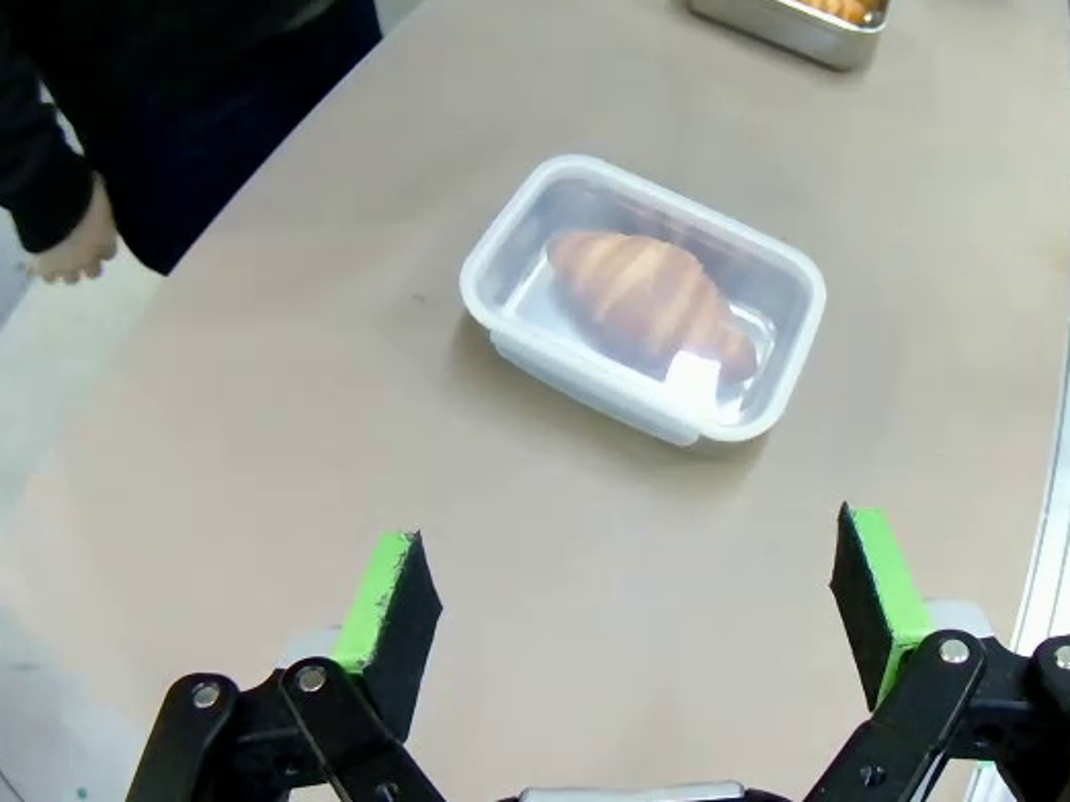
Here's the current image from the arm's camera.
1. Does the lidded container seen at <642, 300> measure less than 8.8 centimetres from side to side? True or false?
false
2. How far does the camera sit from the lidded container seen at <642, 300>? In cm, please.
47.4
